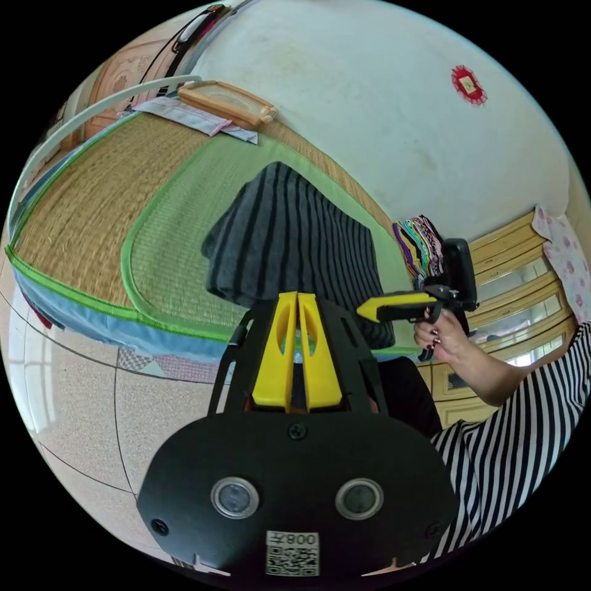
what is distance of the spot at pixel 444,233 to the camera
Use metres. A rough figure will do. 1.05 metres from the camera.
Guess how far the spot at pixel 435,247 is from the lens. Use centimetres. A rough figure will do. Estimated at 82 centimetres.
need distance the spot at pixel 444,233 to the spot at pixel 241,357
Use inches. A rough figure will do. 65 inches or so.
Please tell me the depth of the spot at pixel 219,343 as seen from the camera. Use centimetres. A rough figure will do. 20 centimetres.
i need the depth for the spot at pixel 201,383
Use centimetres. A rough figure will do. I'd estimate 59 centimetres.
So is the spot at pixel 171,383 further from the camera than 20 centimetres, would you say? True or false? True
